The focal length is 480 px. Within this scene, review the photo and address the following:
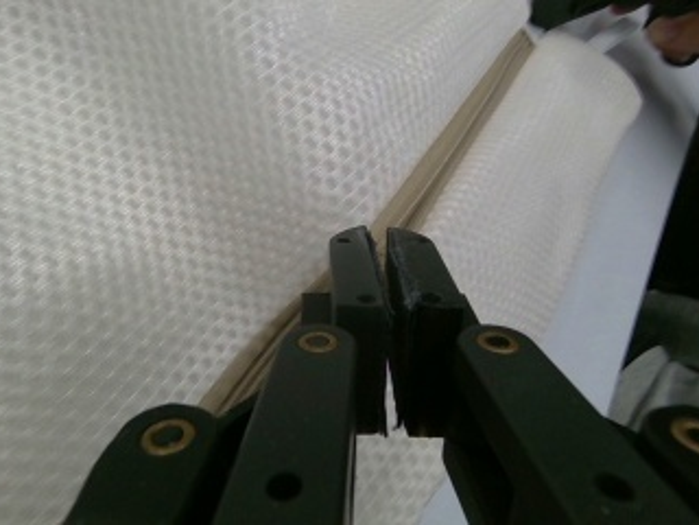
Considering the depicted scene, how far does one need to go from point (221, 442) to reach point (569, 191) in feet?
0.699

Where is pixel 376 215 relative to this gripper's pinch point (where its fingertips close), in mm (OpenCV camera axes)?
(4, -18, 50)

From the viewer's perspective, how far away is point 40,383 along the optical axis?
0.090 metres

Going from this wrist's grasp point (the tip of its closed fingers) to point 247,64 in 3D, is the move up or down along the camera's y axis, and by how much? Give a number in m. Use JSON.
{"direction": "up", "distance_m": 0.061}

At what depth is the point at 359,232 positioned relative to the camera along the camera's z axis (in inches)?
4.77

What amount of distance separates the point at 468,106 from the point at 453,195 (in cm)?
5.2

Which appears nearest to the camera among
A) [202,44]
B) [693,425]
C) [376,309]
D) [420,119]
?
[693,425]

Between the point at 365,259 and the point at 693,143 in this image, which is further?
the point at 693,143

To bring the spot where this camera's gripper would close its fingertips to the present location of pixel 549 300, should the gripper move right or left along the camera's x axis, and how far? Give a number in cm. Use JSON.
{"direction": "right", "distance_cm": 7.8}

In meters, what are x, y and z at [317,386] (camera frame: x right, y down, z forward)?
(-0.004, 0.017, 0.065)

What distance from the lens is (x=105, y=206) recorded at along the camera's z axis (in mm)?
107

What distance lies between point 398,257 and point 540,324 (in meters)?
0.118

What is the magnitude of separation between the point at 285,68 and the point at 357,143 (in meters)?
0.034

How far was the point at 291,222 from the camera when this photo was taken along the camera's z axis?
0.466 feet

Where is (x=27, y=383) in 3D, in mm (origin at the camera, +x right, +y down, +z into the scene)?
(-62, 24, 89)

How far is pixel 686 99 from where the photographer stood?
372 mm

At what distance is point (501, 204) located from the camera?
0.642 feet

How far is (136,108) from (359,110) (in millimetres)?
76

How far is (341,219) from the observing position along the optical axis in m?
0.153

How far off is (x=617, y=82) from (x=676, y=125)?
11.5 centimetres

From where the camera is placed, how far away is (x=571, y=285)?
24.0cm

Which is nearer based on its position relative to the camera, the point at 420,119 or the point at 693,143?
the point at 420,119

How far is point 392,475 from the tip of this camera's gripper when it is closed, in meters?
0.057

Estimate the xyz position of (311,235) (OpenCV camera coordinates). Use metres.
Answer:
(-0.012, -0.008, 0.146)

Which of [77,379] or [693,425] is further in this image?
[77,379]

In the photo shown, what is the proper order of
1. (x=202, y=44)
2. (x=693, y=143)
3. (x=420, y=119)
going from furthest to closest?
(x=693, y=143) > (x=420, y=119) > (x=202, y=44)

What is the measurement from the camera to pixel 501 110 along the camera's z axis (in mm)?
218
